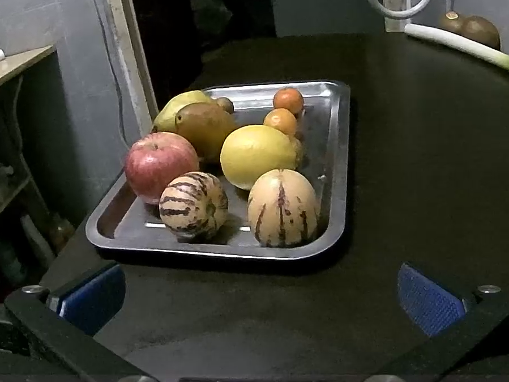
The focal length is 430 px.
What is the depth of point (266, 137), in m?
0.34
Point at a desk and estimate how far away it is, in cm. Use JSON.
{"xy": [454, 168], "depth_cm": 35.5}
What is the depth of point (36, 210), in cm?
131.3
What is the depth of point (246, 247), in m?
0.29
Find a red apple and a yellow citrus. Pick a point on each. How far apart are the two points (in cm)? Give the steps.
Red apple: pixel (161, 165), depth ≈ 33.2 cm
Yellow citrus: pixel (259, 156), depth ≈ 33.5 cm
Offset across the image ≈ 7.8 cm
Depth offset = 33.5 - 33.2 = 0.3 cm
Straight-line distance = √(offset across the image² + depth offset²) = √(7.8² + 0.3²) = 7.8 cm
